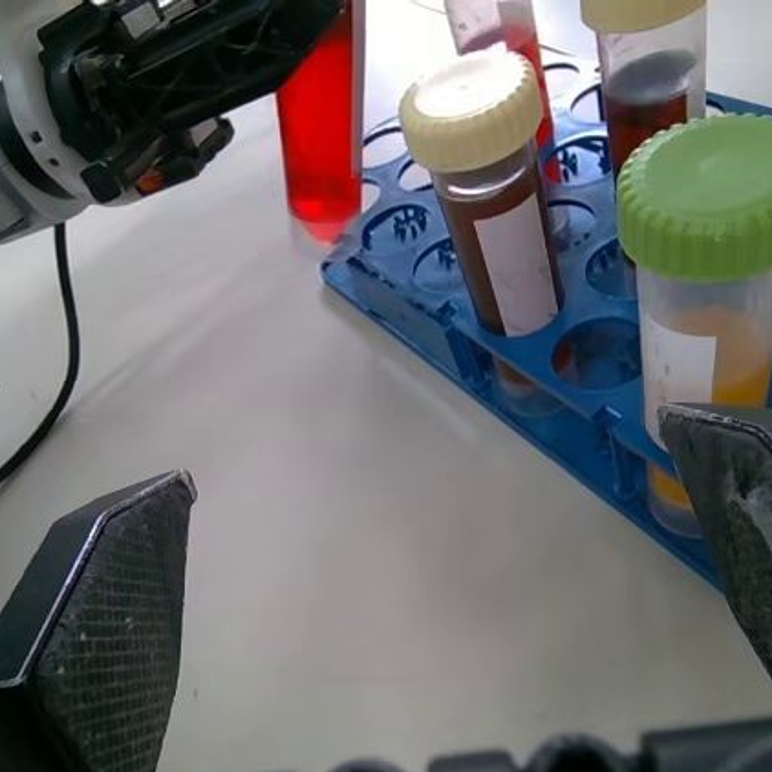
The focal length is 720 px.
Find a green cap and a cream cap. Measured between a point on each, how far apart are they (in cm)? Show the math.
Green cap: pixel (718, 193), depth ≈ 13.0 cm
Cream cap: pixel (474, 110), depth ≈ 16.9 cm
Offset in the image plane ≈ 5.0 cm
Depth offset = 16.9 − 13.0 = 3.9 cm
Distance = √(offset in the image plane² + depth offset²) = √(5.0² + 3.9²) = 6.3 cm
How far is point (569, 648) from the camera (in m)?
0.206
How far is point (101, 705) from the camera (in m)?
0.069
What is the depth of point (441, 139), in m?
0.173
